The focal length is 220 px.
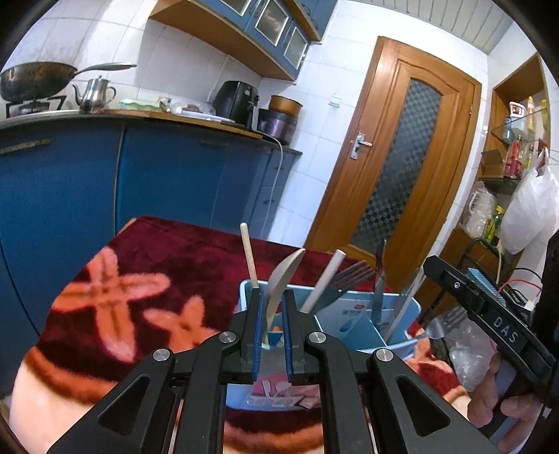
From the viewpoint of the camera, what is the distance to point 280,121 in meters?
1.22

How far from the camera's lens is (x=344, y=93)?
1.19 m

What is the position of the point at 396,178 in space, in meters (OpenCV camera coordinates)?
(0.778, -0.391, 1.192)

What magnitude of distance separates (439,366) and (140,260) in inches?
19.76

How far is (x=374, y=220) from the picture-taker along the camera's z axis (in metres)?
1.33

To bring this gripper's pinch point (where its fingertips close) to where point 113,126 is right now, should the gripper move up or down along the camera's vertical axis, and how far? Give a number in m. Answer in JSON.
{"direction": "up", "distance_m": 0.309}

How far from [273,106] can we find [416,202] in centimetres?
113.8

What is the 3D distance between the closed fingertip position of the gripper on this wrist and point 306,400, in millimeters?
105

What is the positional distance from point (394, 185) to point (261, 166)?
854 millimetres

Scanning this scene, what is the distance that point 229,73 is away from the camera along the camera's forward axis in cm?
109.9

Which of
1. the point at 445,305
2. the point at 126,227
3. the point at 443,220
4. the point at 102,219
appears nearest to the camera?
the point at 126,227

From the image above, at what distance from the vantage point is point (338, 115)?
126.8cm

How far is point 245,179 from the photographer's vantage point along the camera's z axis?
1.04 meters

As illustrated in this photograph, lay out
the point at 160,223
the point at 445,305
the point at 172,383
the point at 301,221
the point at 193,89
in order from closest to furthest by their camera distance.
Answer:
1. the point at 172,383
2. the point at 160,223
3. the point at 445,305
4. the point at 193,89
5. the point at 301,221

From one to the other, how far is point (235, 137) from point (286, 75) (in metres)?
0.88

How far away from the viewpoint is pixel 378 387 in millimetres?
53

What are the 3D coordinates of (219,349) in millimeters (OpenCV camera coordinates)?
(-20, 40, 70)

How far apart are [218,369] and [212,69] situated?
1462mm

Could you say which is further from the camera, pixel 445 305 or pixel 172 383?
pixel 445 305

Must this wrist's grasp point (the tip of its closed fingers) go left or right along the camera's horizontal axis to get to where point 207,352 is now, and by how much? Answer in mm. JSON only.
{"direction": "left", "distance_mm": 24}

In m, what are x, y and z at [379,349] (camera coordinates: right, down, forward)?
(0.040, 0.042, 0.067)

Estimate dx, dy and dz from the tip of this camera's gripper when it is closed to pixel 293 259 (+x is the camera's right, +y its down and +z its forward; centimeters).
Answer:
(1.2, -2.2, 0.3)

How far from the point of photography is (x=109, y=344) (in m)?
0.14

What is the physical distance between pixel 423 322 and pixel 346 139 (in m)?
1.17

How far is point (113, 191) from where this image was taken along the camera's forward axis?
1.495 ft

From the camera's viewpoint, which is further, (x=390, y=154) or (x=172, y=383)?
(x=390, y=154)

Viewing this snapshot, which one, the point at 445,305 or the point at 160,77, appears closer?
the point at 445,305
